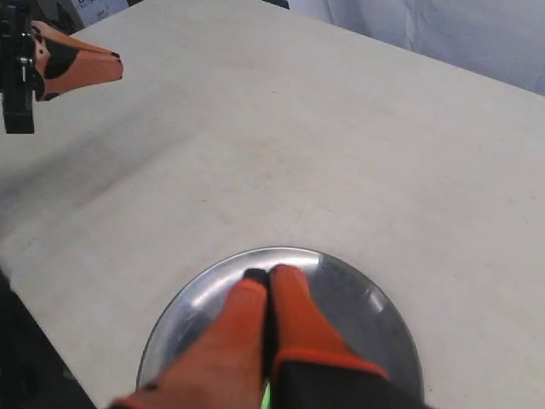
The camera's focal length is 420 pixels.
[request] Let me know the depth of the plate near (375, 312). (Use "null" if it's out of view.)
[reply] 42.3 centimeters
